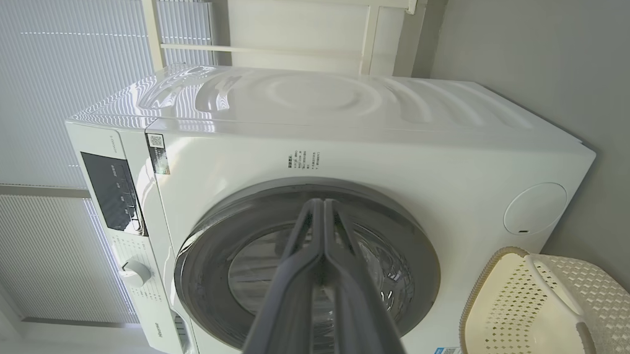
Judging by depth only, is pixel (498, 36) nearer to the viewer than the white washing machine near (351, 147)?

no

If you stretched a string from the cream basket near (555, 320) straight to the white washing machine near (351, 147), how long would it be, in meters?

0.495 m

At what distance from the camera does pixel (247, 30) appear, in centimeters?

107.0 cm

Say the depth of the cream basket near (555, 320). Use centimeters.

53.9 cm

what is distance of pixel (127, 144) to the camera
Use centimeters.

41.1 cm

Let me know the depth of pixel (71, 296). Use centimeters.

185.2 cm

